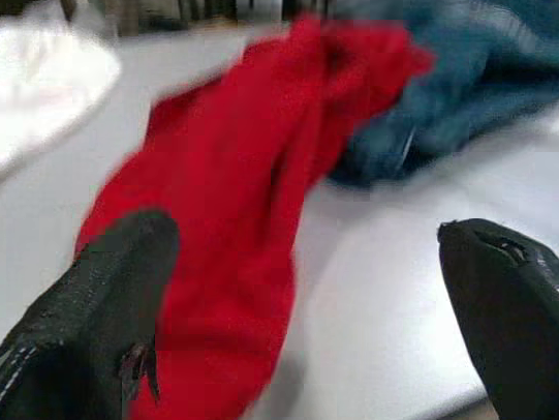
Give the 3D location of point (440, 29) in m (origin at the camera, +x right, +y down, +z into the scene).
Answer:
(0.175, -0.195, 0.454)

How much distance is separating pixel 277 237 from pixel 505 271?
143mm

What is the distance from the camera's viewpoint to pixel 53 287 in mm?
66

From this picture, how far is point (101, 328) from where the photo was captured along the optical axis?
0.207ft

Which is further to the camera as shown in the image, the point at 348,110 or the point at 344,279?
the point at 348,110

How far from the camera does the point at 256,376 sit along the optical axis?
16.6 centimetres

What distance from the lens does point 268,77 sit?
26.2cm

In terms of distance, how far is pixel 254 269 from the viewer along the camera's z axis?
20.1 cm

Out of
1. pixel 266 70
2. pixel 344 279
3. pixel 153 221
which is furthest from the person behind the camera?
pixel 266 70

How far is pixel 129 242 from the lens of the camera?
0.076 metres

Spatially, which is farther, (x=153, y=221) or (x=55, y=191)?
(x=55, y=191)

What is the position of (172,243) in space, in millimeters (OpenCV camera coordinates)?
(-25, 8, 97)

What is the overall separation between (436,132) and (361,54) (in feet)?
0.275

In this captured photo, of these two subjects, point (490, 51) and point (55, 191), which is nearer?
point (55, 191)

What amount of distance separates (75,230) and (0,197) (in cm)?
7.6

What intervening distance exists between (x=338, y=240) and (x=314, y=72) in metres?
0.111

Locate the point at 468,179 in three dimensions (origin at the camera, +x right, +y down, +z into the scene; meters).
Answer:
(0.138, -0.022, 0.308)

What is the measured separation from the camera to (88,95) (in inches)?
17.72

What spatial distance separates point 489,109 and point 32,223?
1.154ft

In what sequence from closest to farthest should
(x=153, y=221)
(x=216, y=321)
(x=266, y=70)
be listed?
(x=153, y=221) < (x=216, y=321) < (x=266, y=70)

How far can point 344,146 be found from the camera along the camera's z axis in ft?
0.938

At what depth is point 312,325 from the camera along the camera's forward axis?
196 mm
